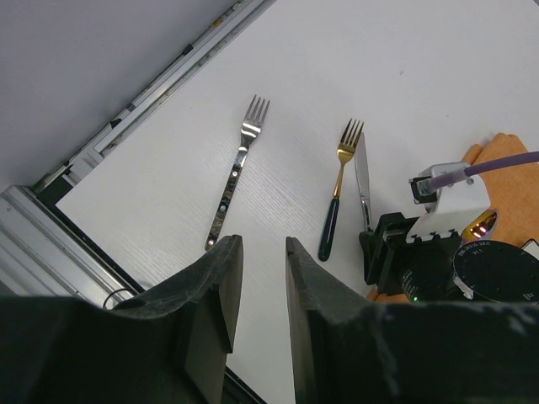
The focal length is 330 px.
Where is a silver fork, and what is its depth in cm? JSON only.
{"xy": [251, 125], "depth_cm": 42.8}
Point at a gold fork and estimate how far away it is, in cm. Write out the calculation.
Position in the image: (352, 132)
Endpoints: (319, 258), (355, 119)
Span in the image = sqrt((355 - 319)^2 + (258 - 119)^2) = 144 px
Actual span ≈ 19.5 cm
Depth = focal length * actual span / span in the image = 330 * 19.5 / 144 = 44.7 cm
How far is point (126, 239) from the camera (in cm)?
40.7
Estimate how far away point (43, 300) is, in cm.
3.5
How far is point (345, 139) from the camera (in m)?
0.447
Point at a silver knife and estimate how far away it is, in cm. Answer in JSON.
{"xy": [362, 167], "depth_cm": 44.9}
